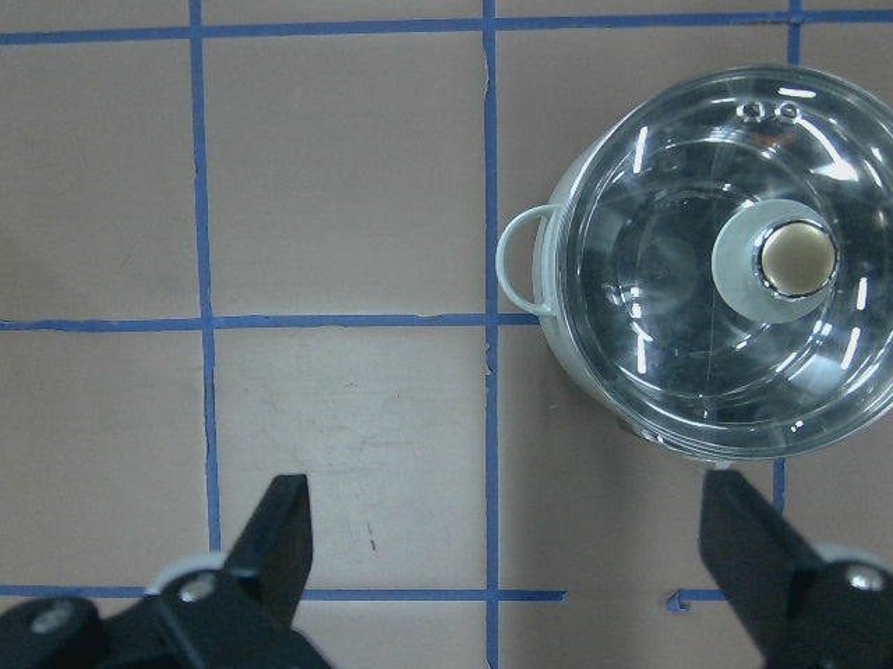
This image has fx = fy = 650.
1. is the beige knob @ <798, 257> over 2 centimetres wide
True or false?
True
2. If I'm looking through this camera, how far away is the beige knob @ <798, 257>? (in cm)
33.1 centimetres
